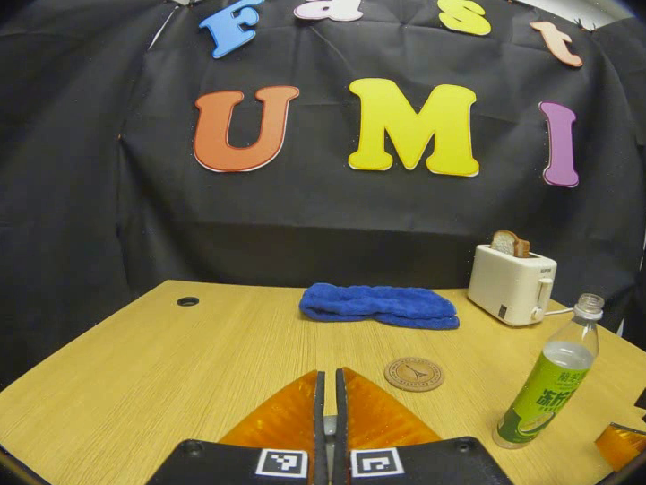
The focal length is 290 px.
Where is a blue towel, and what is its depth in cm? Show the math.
Location: (401, 306)
Edges: (302, 299), (455, 311)
Span in the image = √((455 − 302)² + (311 − 299)²) = 153 px
Real span ≈ 31.4 cm
Depth = focal length × real span ÷ span in the image = 290 × 31.4 ÷ 153 = 59.5 cm
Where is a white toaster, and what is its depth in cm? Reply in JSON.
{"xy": [509, 288], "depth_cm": 49.0}
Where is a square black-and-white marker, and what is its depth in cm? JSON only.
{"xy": [281, 463], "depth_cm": 6.1}
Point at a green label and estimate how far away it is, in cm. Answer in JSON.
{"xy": [553, 380], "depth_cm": 16.1}
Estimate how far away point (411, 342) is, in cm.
47.0
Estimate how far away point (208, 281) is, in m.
0.77
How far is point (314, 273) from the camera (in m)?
0.73
